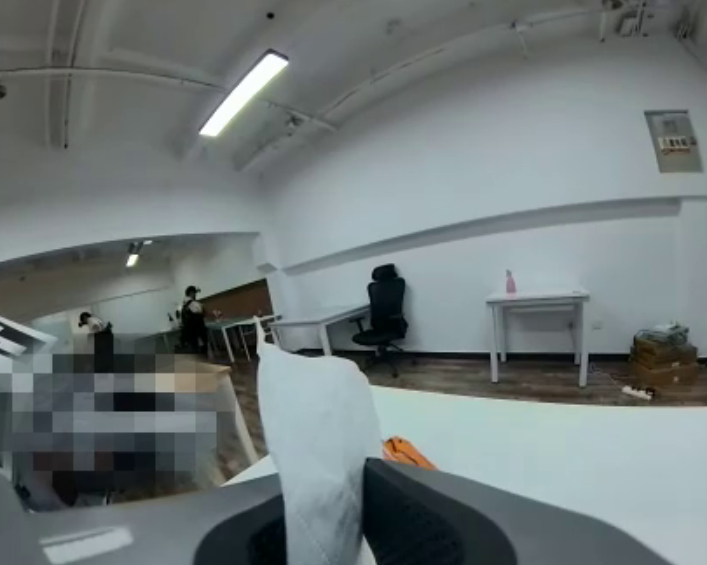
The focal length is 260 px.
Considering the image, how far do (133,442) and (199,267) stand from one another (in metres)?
6.679

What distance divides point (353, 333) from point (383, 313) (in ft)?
2.456

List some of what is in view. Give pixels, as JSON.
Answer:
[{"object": "white tissue", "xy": [320, 459]}]

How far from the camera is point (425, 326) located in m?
2.717

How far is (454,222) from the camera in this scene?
235.4 centimetres

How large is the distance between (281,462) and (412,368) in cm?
265.1

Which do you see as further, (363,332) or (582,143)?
(363,332)

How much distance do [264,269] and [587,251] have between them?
13.228ft

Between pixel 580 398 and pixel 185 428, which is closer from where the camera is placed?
pixel 185 428

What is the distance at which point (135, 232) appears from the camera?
261.0 centimetres

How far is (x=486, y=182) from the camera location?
83.76 inches

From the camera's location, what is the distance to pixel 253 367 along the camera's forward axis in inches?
147.57

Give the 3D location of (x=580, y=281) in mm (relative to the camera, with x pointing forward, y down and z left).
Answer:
(1758, -88, -1854)

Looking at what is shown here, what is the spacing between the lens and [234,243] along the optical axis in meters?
4.720

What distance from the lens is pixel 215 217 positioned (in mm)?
3379

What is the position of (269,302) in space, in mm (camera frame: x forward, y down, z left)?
(4265, 305, 1385)

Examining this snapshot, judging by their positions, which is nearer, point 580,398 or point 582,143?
point 580,398

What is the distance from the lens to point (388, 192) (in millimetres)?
2726
